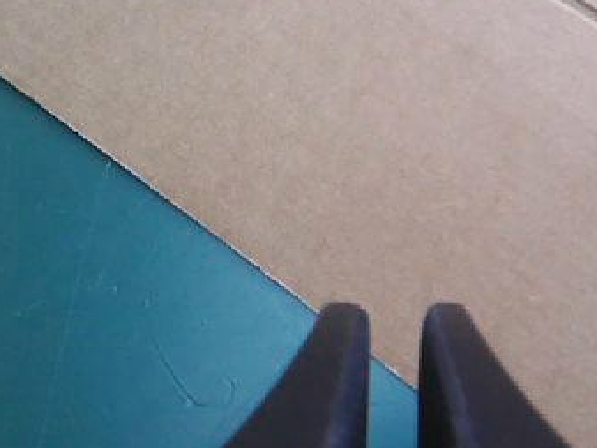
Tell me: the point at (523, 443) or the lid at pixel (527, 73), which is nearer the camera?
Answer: point at (523, 443)
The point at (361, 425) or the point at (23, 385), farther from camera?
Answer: point at (23, 385)
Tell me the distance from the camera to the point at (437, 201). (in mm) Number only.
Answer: 220
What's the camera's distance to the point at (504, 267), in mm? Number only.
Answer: 214
